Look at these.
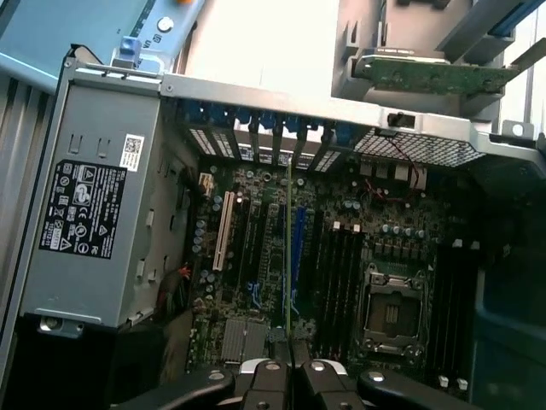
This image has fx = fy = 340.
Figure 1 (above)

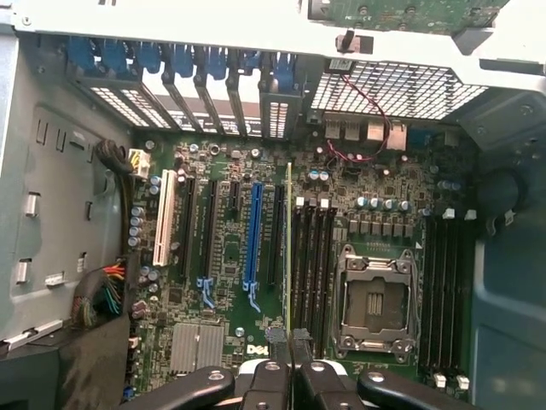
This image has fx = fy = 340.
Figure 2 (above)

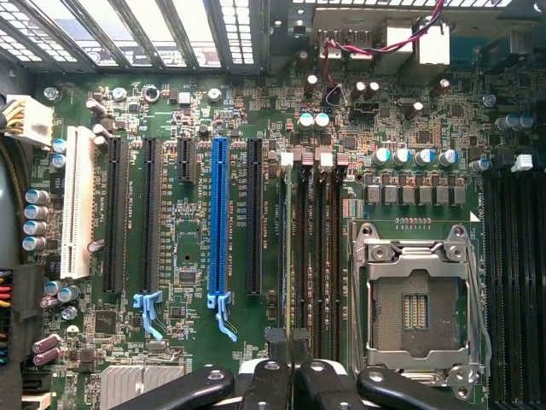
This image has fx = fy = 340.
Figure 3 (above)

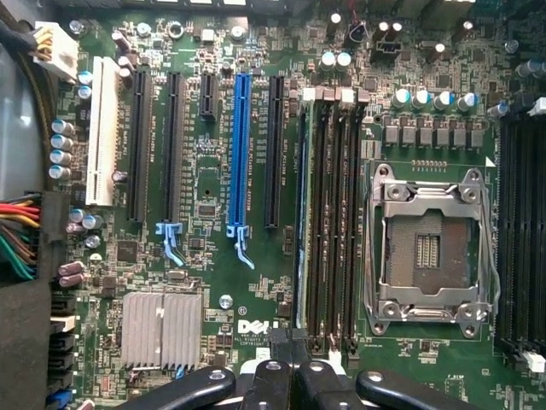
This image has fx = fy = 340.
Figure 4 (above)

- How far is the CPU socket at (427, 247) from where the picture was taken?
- From where the picture was taken, the CPU socket at (427, 247) is about 20.4 centimeters away.
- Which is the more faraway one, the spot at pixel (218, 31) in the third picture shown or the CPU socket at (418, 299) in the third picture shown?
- When the spot at pixel (218, 31) in the third picture shown and the CPU socket at (418, 299) in the third picture shown are compared by camera distance, the farther is the CPU socket at (418, 299) in the third picture shown.
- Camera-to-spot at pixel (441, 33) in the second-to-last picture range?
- Seen from the camera, the spot at pixel (441, 33) in the second-to-last picture lies at a depth of 18.1 centimeters.
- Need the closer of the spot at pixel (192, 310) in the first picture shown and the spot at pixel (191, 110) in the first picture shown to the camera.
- From the camera's viewpoint, the closer of the spot at pixel (192, 310) in the first picture shown and the spot at pixel (191, 110) in the first picture shown is the spot at pixel (191, 110) in the first picture shown.
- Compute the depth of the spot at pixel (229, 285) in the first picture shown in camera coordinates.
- From the lens, the spot at pixel (229, 285) in the first picture shown is about 37.3 centimeters away.
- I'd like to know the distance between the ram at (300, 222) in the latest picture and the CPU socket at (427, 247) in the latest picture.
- distance from the ram at (300, 222) in the latest picture to the CPU socket at (427, 247) in the latest picture is roughly 7.9 centimeters
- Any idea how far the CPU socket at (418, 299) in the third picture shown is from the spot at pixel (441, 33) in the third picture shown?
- Between the CPU socket at (418, 299) in the third picture shown and the spot at pixel (441, 33) in the third picture shown, the distance is 15.0 centimeters.
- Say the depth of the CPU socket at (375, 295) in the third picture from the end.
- The CPU socket at (375, 295) in the third picture from the end has a depth from the camera of 30.8 centimeters.
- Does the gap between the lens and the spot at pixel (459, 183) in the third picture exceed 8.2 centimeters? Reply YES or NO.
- YES
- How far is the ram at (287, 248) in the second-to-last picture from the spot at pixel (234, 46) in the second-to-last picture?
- Measured in 3D, the distance from the ram at (287, 248) in the second-to-last picture to the spot at pixel (234, 46) in the second-to-last picture is 11.3 centimeters.
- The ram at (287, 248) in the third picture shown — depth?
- Relative to the camera, the ram at (287, 248) in the third picture shown sits at a depth of 19.5 centimeters.
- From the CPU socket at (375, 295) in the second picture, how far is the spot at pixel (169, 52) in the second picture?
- In the real scene, the CPU socket at (375, 295) in the second picture and the spot at pixel (169, 52) in the second picture are separated by 25.7 centimeters, point to point.
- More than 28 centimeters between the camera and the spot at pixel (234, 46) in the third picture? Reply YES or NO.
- NO
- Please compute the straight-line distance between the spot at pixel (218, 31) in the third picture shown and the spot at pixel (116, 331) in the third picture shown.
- The real-world distance between the spot at pixel (218, 31) in the third picture shown and the spot at pixel (116, 331) in the third picture shown is approximately 17.5 centimeters.
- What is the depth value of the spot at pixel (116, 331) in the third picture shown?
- The range from the camera to the spot at pixel (116, 331) in the third picture shown is 19.7 centimeters.
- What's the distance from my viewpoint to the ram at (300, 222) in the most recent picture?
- Looking through the camera, the ram at (300, 222) in the most recent picture is about 19.8 centimeters away.
